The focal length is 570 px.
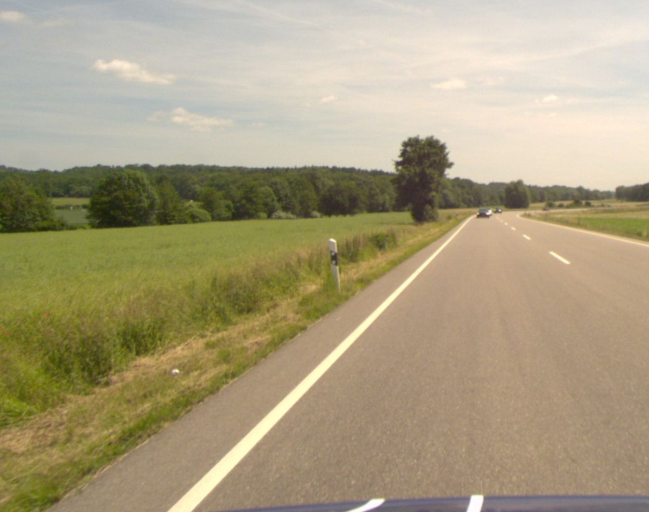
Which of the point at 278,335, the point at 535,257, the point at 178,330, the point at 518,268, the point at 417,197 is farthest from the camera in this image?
the point at 417,197

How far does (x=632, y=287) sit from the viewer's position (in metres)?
9.98

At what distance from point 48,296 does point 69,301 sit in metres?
1.48

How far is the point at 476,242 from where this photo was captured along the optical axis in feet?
81.7

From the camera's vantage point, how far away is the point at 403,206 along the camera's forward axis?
2516 inches

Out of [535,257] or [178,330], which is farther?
[535,257]

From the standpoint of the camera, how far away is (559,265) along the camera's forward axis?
47.0ft

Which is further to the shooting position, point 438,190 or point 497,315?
point 438,190

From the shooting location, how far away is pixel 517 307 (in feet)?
29.1

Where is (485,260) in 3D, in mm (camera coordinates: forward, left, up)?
(16845, -4972, -163)

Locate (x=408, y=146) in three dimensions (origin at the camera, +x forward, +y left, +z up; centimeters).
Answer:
(6129, -944, 1191)

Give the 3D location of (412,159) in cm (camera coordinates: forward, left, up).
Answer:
(6075, -977, 1047)

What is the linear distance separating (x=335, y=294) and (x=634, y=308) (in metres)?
5.08

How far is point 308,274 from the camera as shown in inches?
589

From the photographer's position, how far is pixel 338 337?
7.75 meters

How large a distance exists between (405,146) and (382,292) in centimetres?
5254

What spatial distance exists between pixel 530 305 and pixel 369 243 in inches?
590

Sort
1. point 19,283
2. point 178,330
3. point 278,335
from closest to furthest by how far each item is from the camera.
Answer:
1. point 278,335
2. point 178,330
3. point 19,283

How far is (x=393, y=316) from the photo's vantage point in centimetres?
886

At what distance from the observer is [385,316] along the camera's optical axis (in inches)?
352

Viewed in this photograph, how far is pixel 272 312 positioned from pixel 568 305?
556 centimetres

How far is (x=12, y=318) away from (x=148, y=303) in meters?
1.69

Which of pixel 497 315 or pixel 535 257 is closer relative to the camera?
pixel 497 315
